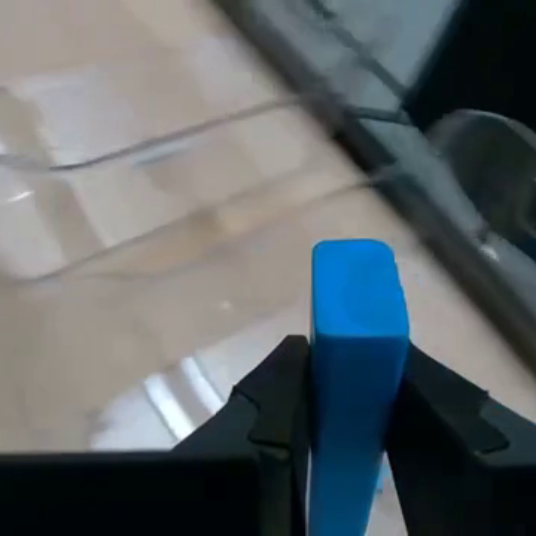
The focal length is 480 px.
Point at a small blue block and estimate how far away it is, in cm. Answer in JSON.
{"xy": [361, 314], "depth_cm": 7.8}
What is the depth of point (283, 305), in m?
0.287
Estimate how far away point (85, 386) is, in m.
0.239
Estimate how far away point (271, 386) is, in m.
0.077
